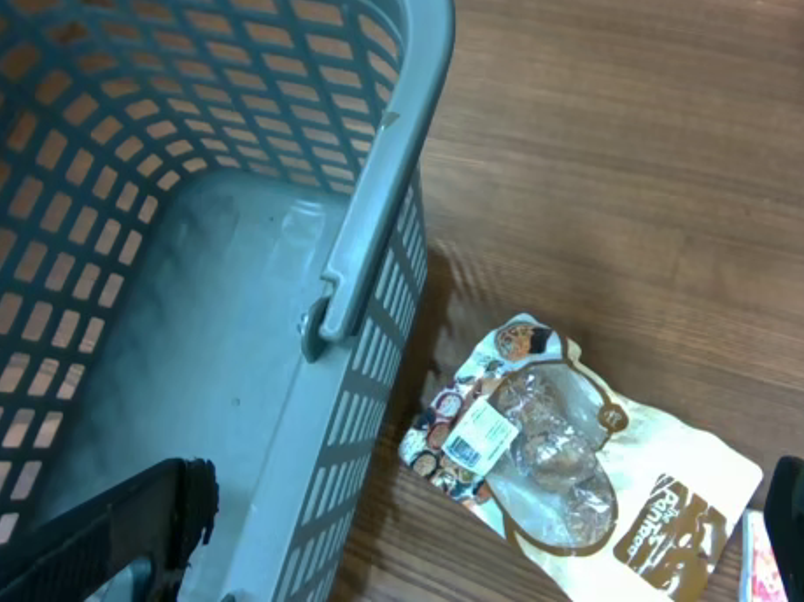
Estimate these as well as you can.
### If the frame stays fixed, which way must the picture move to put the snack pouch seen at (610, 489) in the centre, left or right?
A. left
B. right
A

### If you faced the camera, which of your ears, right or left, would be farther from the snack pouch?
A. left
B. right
B

